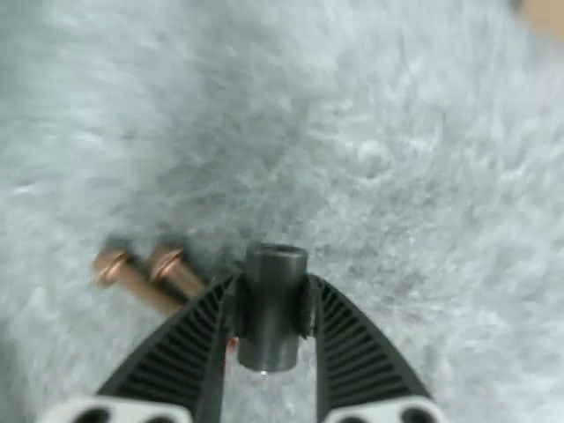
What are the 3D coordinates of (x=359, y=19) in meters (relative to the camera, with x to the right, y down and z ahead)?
(0.031, -0.089, 0.184)

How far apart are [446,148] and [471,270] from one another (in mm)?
53

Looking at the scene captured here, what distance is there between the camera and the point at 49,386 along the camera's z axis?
0.193 m

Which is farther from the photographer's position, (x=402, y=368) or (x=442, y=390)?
(x=442, y=390)

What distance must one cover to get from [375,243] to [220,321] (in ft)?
0.300

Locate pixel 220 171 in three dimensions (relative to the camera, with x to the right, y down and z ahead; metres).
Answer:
(-0.034, -0.019, 0.190)

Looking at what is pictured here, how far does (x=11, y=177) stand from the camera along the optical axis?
208 mm

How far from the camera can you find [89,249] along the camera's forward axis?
0.648ft

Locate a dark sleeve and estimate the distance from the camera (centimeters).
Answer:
(269, 310), 11.6 centimeters

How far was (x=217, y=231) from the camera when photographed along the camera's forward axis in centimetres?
18.8

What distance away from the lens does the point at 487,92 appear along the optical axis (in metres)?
0.173

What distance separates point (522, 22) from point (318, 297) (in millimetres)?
153

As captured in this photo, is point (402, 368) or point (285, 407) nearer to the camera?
point (402, 368)

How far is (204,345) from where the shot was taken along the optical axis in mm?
94

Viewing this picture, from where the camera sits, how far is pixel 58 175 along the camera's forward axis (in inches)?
8.01

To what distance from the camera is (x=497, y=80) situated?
173 mm

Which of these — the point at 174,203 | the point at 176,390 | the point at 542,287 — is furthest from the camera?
the point at 174,203
